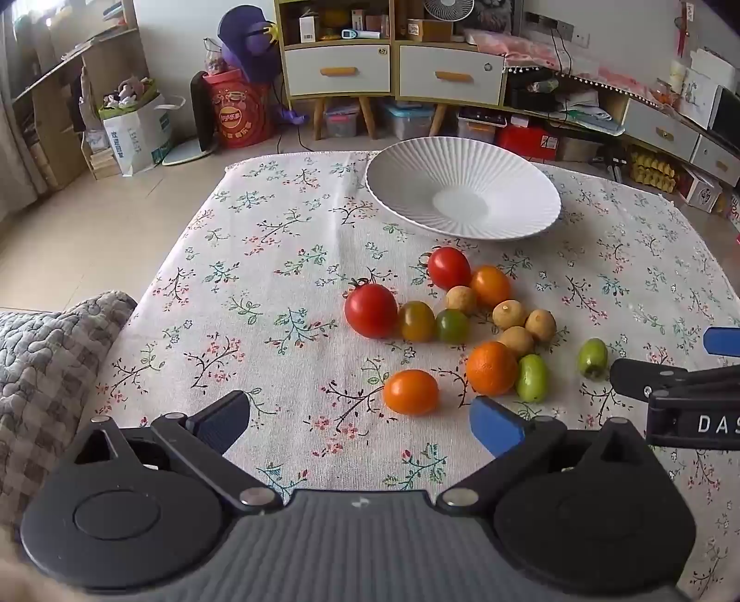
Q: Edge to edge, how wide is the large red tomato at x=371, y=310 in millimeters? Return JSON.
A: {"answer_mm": 38}
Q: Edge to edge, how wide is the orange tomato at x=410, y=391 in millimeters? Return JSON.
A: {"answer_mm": 35}
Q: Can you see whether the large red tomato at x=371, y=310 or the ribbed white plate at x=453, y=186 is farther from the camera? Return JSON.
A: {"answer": "ribbed white plate"}
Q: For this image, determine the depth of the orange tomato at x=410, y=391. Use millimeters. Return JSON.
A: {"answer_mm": 206}
